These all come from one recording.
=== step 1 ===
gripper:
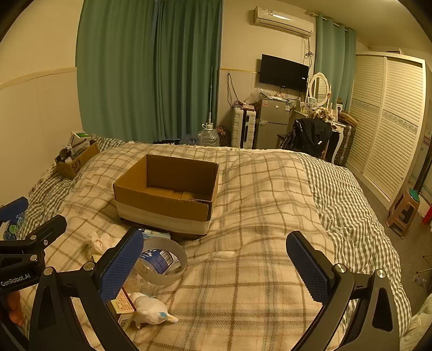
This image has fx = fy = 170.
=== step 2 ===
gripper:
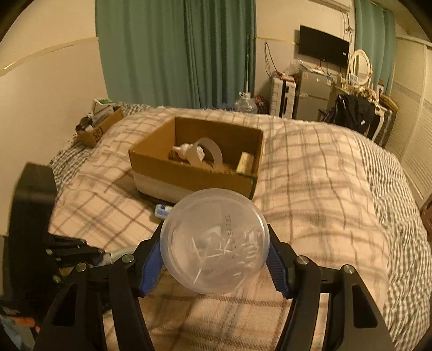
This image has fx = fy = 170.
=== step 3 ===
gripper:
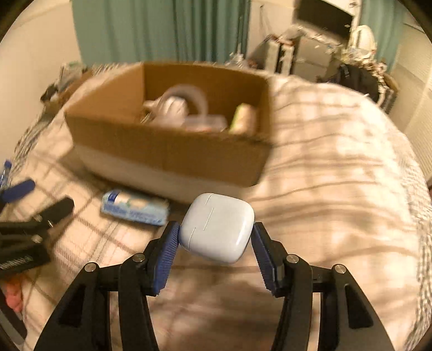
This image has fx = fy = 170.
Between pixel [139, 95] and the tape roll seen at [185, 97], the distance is 0.09 meters.
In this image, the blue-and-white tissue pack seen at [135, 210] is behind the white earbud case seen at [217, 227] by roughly 0.05 meters.
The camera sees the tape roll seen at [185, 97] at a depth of 0.26 meters.
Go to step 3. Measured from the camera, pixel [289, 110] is 0.28 meters away.
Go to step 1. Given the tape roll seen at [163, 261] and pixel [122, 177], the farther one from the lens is pixel [122, 177].
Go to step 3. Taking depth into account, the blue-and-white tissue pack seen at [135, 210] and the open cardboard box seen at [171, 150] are 0.08 meters apart.
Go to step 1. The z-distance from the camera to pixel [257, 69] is 2.00 meters.
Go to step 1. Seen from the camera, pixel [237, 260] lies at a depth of 0.23 meters.
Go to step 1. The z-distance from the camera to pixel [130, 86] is 1.46 meters.
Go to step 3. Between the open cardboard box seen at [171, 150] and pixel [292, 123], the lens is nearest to the open cardboard box seen at [171, 150].
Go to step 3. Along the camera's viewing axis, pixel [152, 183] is 0.16 meters out.
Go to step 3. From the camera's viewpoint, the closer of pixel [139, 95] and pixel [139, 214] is pixel [139, 214].
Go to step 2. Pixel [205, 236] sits 0.09 meters from the camera.
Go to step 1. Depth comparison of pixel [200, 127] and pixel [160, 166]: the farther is pixel [200, 127].
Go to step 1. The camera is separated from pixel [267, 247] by 0.25 meters.
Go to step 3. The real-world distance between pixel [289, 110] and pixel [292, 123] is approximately 0.04 meters.
